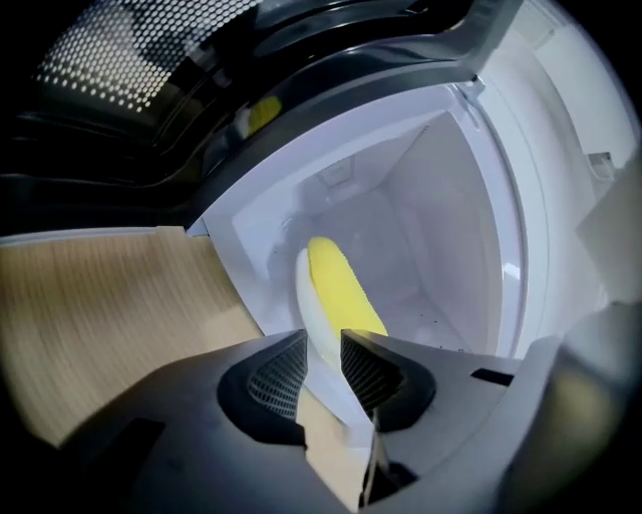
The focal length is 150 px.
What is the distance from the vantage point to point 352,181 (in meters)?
0.252

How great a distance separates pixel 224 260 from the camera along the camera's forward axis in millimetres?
104

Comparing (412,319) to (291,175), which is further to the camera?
(412,319)

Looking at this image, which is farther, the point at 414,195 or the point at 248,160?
the point at 414,195

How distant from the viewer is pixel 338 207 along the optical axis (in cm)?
31.4

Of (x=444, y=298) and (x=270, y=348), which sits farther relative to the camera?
(x=444, y=298)

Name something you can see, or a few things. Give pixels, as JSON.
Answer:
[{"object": "white plate", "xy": [304, 300]}, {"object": "yellow corn cob", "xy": [341, 285]}]

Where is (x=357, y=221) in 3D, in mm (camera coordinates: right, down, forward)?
(74, -74, 317)

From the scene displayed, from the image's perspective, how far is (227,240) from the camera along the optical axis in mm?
102

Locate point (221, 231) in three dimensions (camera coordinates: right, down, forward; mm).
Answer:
(-75, -18, 99)

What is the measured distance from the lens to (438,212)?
17.4cm

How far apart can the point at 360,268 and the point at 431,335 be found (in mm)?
196

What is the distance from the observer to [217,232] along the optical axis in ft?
0.323

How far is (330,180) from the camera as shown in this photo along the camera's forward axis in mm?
209

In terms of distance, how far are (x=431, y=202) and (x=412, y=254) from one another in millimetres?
146

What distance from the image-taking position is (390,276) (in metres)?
0.327

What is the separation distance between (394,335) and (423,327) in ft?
0.185

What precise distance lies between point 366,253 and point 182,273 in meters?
0.313
